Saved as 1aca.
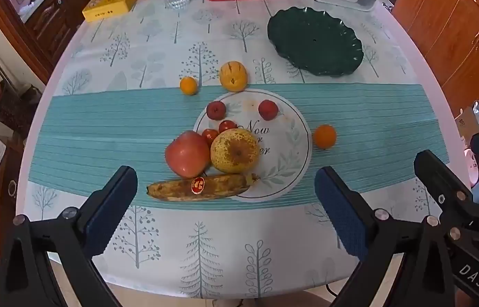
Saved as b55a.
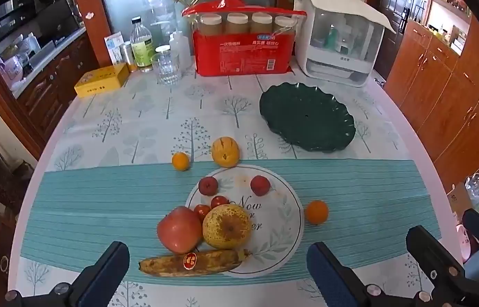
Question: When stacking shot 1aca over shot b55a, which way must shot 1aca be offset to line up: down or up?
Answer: Down.

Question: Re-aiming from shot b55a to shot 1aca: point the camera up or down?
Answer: Down.

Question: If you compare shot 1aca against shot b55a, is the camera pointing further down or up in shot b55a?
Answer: Up.

